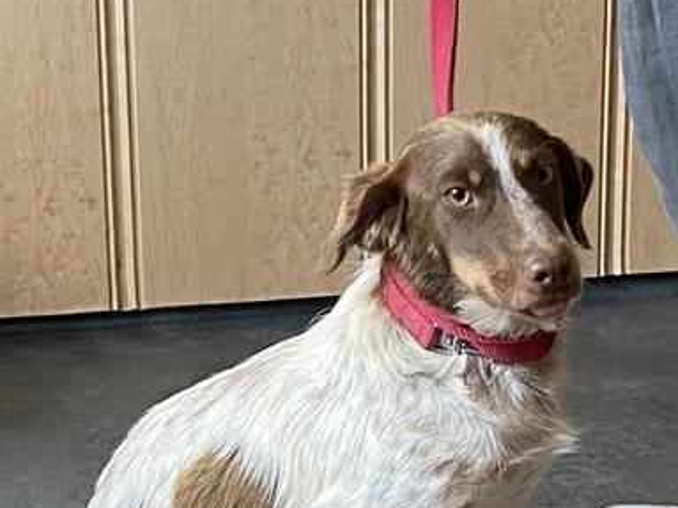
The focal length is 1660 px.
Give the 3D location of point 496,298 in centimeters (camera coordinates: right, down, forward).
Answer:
(14, 4, 151)

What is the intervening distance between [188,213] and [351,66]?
0.41 metres

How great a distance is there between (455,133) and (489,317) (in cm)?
18

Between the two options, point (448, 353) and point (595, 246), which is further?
point (595, 246)

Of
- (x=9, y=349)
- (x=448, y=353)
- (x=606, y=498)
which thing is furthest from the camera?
(x=9, y=349)

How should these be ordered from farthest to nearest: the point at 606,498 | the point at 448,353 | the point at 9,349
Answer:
the point at 9,349
the point at 606,498
the point at 448,353

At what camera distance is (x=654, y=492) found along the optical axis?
2.23m

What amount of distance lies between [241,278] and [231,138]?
0.27 metres

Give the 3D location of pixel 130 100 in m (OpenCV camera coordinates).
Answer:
(-0.38, -0.28, 3.04)

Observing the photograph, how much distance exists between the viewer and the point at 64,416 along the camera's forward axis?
2633mm

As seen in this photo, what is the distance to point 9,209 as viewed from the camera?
9.99 ft

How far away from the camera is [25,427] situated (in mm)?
2585

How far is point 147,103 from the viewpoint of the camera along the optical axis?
9.99 feet

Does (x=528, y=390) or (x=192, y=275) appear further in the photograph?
(x=192, y=275)

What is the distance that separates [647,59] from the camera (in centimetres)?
179

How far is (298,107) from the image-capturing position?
3.10 metres

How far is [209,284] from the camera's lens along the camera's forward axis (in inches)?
123

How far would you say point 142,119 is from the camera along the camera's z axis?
3.05 meters

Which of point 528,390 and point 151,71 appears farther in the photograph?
point 151,71

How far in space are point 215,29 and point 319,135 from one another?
0.27 meters

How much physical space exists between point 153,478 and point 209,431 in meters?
0.08

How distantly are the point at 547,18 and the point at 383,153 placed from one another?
41 centimetres

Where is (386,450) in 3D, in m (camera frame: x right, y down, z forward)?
(0.04, 0.18, 1.55)
